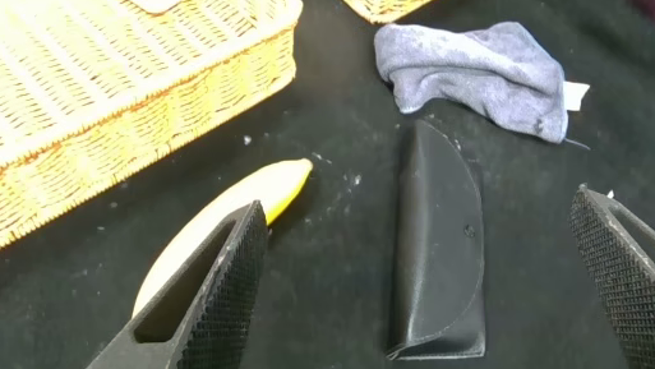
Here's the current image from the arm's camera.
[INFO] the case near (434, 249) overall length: 6.3 inches
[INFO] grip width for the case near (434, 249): 2.4 inches
